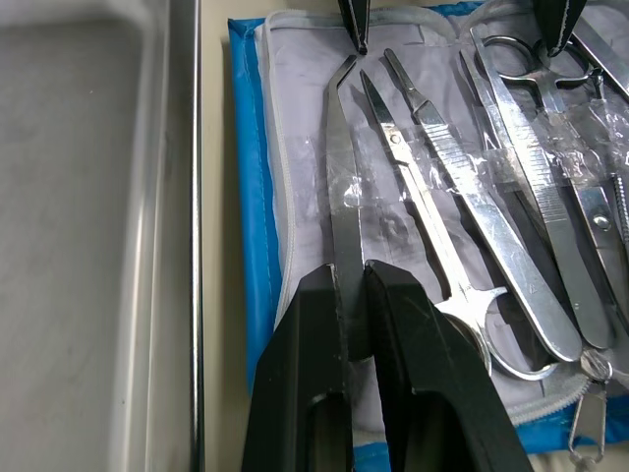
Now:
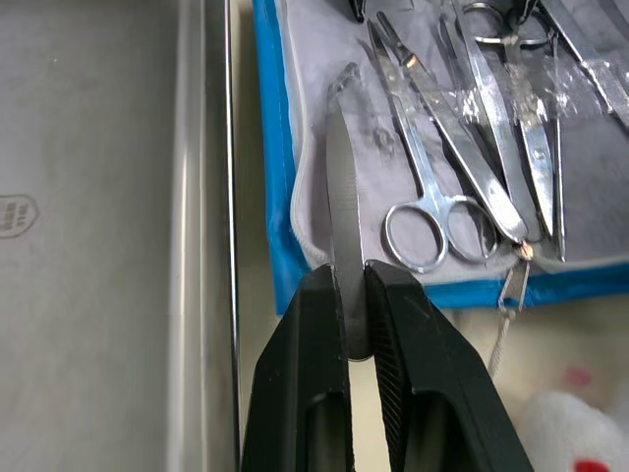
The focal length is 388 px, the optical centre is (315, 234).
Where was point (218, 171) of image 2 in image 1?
[181, 252]
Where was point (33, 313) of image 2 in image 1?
out of view
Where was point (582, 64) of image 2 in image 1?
out of view
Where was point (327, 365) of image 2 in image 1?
on the gripper
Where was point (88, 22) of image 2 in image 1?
[34, 64]
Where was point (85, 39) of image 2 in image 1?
[28, 85]
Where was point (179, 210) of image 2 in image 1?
[129, 306]
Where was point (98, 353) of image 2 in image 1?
out of view
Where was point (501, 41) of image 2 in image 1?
[533, 79]
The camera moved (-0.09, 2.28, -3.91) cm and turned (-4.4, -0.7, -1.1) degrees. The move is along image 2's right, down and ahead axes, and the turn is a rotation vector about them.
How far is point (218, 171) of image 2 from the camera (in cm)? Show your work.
Match in image 1: (181, 252)
Lens distortion: small
With the camera's turn undone = (181, 252) rotated by (4.4, 0.7, 1.1) degrees = (186, 220)
Disparity in y = 220 − 171 = 49 px
Pixels from centre = 220 − 234 = -14 px
Depth = (focal length × move down − pixels from centre × move ahead) / disparity = (388 × 2.28 − (-14) × (-3.91)) / 49 = (884.64 − 54.74) / 49 = 829.9 / 49 = 16.9 cm
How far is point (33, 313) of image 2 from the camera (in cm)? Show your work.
Match in image 1: out of view, so can't triangulate
Depth ≈ 15.6 cm
